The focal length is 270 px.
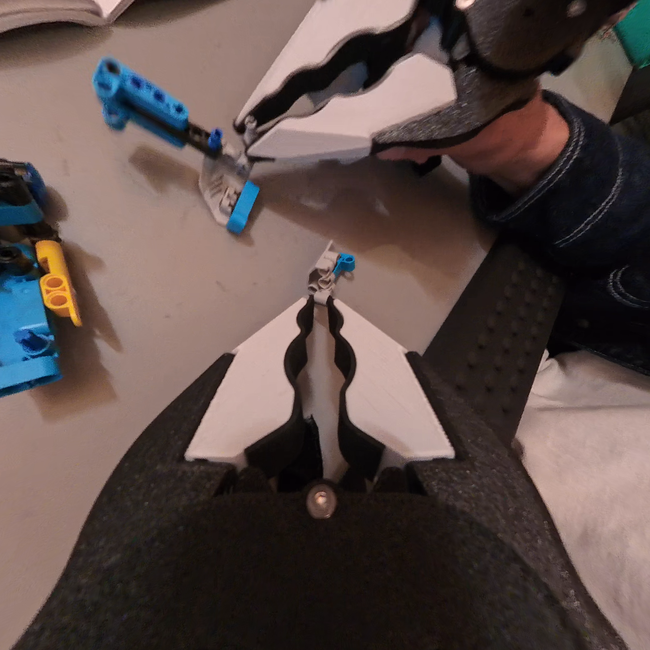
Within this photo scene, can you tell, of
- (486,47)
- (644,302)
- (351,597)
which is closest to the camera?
(351,597)

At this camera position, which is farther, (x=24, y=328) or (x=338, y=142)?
(x=338, y=142)

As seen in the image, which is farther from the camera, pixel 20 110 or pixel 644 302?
pixel 644 302

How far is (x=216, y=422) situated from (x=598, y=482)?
0.967 feet

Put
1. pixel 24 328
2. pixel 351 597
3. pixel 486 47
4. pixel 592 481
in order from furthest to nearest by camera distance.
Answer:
1. pixel 592 481
2. pixel 486 47
3. pixel 24 328
4. pixel 351 597

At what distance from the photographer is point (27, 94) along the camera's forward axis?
0.411 feet

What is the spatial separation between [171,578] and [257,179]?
18.5 cm

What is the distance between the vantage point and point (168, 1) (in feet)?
0.545

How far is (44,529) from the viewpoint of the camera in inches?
4.04

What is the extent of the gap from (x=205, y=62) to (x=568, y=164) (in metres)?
0.280

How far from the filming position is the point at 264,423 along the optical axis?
7.1 cm

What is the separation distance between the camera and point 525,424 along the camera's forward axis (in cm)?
26.0

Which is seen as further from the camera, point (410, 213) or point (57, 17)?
point (410, 213)

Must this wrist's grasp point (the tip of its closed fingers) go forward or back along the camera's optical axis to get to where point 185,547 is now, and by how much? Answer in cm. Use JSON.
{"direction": "back", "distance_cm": 10.7}

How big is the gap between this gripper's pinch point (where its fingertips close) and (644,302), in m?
0.302

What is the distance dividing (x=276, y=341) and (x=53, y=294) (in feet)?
0.276

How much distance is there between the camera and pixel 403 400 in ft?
0.253

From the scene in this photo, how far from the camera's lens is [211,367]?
0.088 m

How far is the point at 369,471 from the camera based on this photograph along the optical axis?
74mm

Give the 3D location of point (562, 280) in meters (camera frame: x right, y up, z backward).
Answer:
(0.258, 0.048, -0.296)

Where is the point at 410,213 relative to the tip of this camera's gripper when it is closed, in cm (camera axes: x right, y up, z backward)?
(7.4, 8.1, -8.1)

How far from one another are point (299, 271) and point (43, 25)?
0.170m

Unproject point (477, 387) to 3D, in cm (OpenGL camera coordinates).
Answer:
(11.3, -4.6, -20.2)

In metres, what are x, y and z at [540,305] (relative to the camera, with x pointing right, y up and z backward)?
(0.210, 0.019, -0.266)

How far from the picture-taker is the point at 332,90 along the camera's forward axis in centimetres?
15.4

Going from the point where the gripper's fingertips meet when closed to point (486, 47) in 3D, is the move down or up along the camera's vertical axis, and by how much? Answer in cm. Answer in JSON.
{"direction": "up", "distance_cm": 10.2}

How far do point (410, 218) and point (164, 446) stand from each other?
234 millimetres
